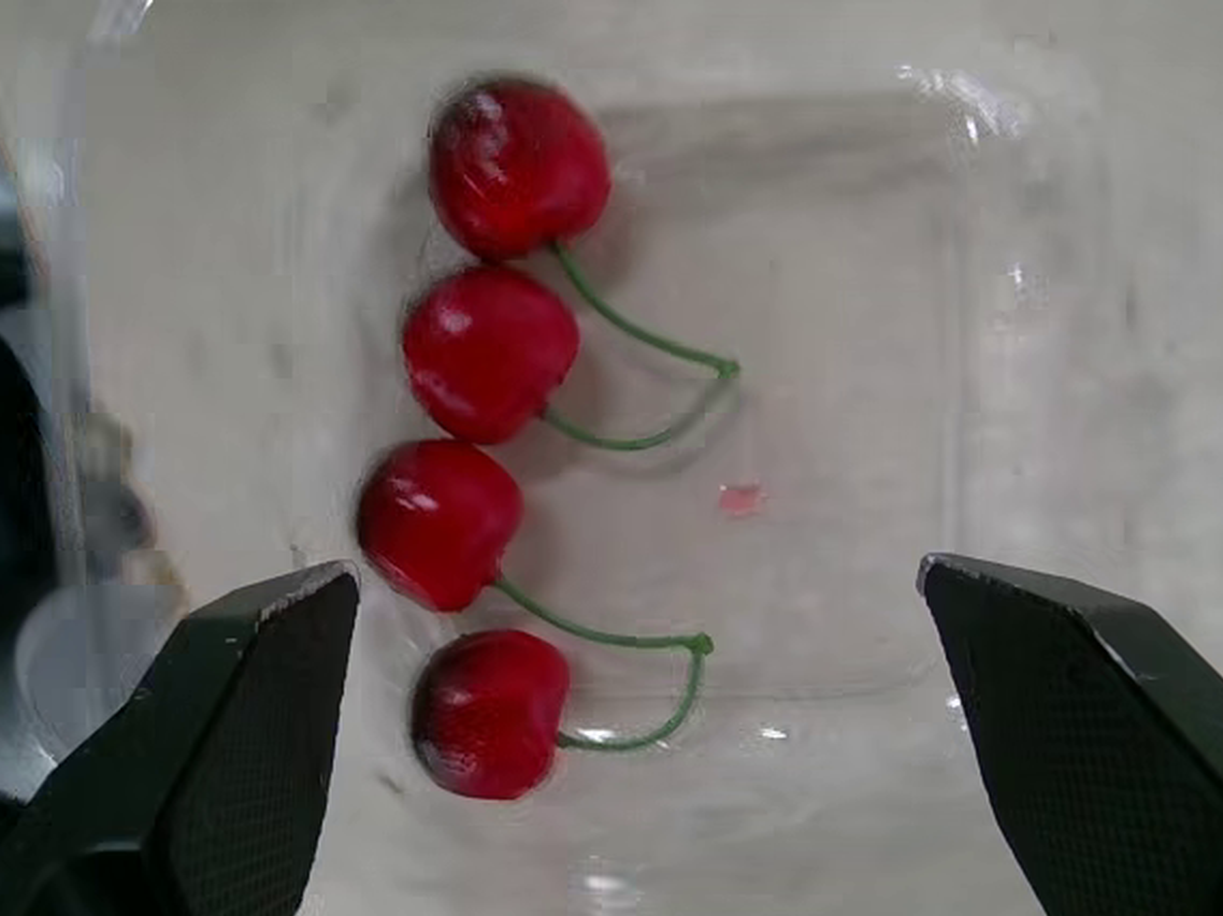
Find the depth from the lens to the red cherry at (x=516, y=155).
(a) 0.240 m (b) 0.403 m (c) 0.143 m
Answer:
c
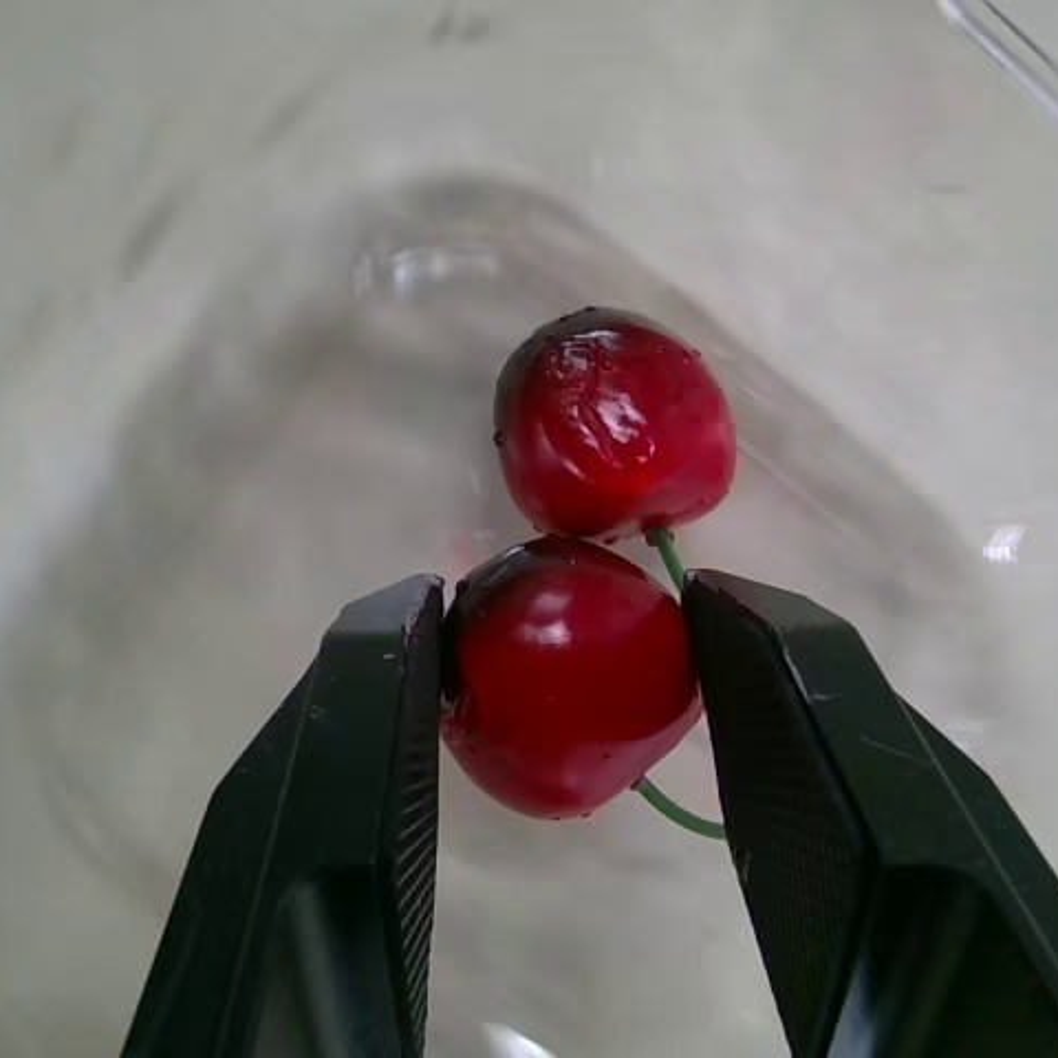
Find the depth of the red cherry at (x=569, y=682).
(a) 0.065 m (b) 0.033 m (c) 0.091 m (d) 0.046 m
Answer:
c
